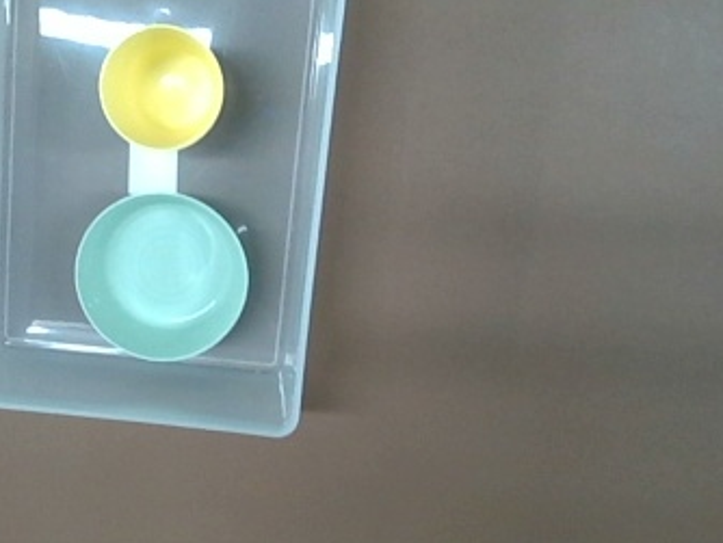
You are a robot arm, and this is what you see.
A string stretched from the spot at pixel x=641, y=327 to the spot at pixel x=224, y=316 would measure 311 millimetres.
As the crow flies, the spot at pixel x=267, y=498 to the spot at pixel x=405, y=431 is 121 millimetres.
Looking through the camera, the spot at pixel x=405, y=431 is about 655 millimetres away.
